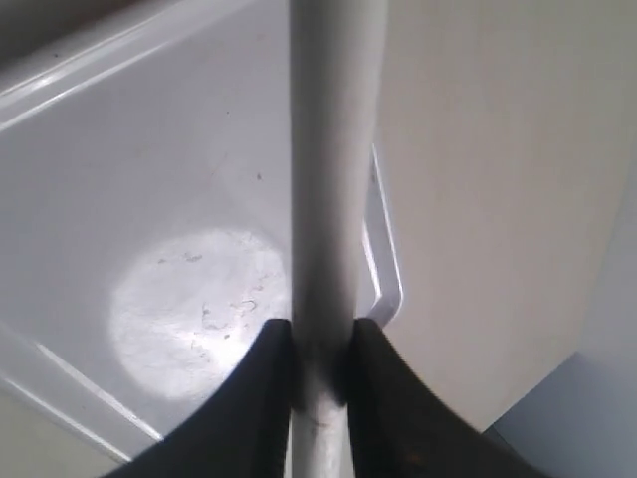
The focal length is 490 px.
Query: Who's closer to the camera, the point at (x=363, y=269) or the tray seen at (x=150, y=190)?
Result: The tray seen at (x=150, y=190)
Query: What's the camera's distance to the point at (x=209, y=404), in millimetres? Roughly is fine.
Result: 79 mm
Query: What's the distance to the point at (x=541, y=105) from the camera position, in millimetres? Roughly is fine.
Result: 346 mm
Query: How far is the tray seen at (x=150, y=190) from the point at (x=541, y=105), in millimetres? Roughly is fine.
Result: 276 mm
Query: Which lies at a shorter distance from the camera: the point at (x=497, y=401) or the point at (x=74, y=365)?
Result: The point at (x=74, y=365)
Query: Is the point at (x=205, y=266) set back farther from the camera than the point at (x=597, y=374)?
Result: Nope
